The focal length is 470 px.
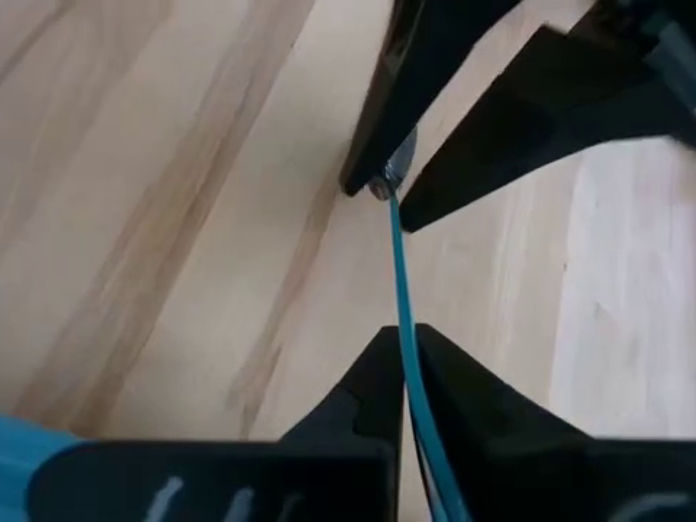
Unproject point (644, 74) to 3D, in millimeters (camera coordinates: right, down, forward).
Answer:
(66, -42, 103)

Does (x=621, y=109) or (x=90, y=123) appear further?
(x=90, y=123)

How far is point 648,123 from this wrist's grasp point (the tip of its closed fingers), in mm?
79

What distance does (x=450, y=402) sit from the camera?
68 millimetres

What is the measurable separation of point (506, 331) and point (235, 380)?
0.17 meters

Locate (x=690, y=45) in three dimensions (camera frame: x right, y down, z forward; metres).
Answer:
(0.080, -0.050, 0.108)

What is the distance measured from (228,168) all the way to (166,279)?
50 mm

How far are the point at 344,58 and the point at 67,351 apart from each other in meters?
0.18

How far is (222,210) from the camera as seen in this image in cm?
17.9

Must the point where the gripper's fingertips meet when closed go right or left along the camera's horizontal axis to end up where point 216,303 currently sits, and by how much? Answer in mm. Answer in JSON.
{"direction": "left", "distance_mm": 60}

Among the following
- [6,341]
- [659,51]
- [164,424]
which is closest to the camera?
[659,51]

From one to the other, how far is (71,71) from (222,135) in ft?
0.17

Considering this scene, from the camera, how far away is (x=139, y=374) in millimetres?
151

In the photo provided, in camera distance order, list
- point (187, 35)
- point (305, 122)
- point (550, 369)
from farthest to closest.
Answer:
point (550, 369) → point (305, 122) → point (187, 35)

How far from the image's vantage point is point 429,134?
0.863 ft

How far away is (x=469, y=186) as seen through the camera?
0.13 m

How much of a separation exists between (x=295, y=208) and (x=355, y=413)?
0.474 ft

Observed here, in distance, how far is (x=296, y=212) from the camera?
0.20 m

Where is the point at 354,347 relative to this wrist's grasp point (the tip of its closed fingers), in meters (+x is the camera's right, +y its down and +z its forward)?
(-0.009, 0.019, 0.096)

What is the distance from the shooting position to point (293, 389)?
184mm

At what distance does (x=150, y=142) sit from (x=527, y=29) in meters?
0.31

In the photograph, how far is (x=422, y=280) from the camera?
0.782 ft

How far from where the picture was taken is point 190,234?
0.559 ft

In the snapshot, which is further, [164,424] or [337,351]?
[337,351]

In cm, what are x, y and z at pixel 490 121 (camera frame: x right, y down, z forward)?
(4.0, -4.0, 13.2)

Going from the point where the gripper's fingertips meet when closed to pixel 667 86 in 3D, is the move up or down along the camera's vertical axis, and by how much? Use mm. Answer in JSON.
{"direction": "up", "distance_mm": 58}
